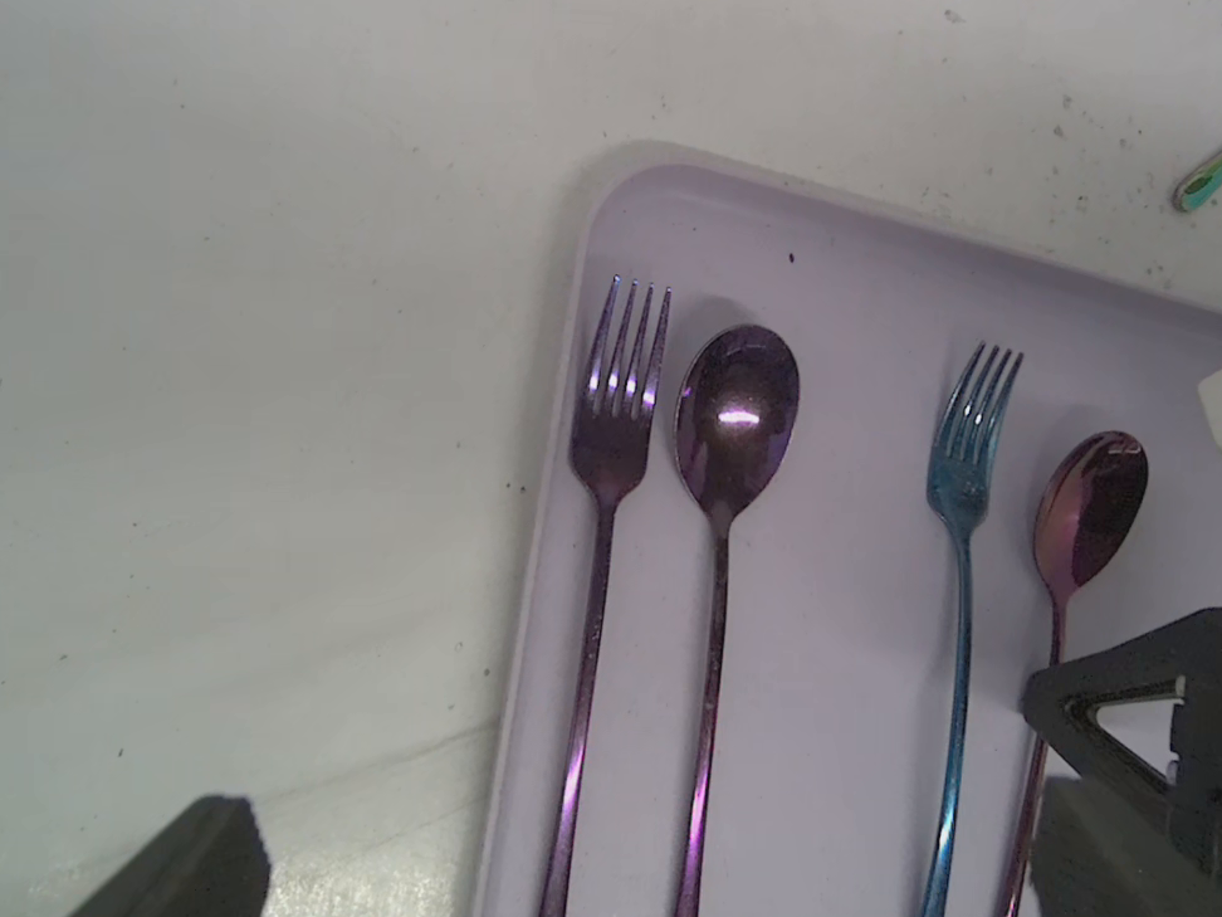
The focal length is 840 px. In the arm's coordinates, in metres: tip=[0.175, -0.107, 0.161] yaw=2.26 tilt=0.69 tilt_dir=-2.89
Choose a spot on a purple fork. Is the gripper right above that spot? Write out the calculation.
Purple fork: pixel (614, 437)
Going straight down, the gripper lands at: (412, 611)
Offset right in the picture ≈ 0.055 m
Offset up in the picture ≈ 0.045 m
Picture right, in the arm's axes = (cos(yaw), sin(yaw)) = (cos(2.26), sin(2.26)) = (-0.636, 0.772)
Picture up, in the arm's axes = (-sin(yaw), cos(yaw)) = (-0.772, -0.636)
Move = offset right × picture right + offset up × picture up = 0.055 × (-0.636, 0.772) + 0.045 × (-0.772, -0.636) = (-0.070, 0.014) m
Goal = tip + move = (0.175, -0.107) + (-0.070, 0.014) = (0.105, -0.093) m
Distance to move = √((-0.070)² + 0.014²) = 0.071 m
Lined up (within 0.02 m)? 0.071 ≥ 0.02, so no
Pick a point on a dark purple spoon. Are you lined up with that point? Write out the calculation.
Dark purple spoon: pixel (1091, 508)
Going straight down, the gripper lands at: (412, 611)
Offset right in the picture ≈ 0.218 m
Offset up in the picture ≈ 0.024 m
Picture right, in the arm's axes = (cos(yaw), sin(yaw)) = (cos(2.26), sin(2.26)) = (-0.636, 0.772)
Picture up, in the arm's axes = (-sin(yaw), cos(yaw)) = (-0.772, -0.636)
Move = offset right × picture right + offset up × picture up = 0.218 × (-0.636, 0.772) + 0.024 × (-0.772, -0.636) = (-0.157, 0.153) m
Goal = tip + move = (0.175, -0.107) + (-0.157, 0.153) = (0.018, 0.046) m
Distance to move = √((-0.157)² + 0.153²) = 0.219 m
Lined up (within 0.02 m)? 0.219 ≥ 0.02, so no
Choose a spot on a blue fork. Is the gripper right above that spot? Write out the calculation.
Blue fork: pixel (963, 502)
Going straight down, the gripper lands at: (412, 611)
Offset right in the picture ≈ 0.179 m
Offset up in the picture ≈ 0.026 m
Picture right, in the arm's axes = (cos(yaw), sin(yaw)) = (cos(2.26), sin(2.26)) = (-0.636, 0.772)
Picture up, in the arm's axes = (-sin(yaw), cos(yaw)) = (-0.772, -0.636)
Move = offset right × picture right + offset up × picture up = 0.179 × (-0.636, 0.772) + 0.026 × (-0.772, -0.636) = (-0.134, 0.122) m
Goal = tip + move = (0.175, -0.107) + (-0.134, 0.122) = (0.041, 0.015) m
Distance to move = √((-0.134)² + 0.122²) = 0.181 m
Lined up (within 0.02 m)? 0.181 ≥ 0.02, so no
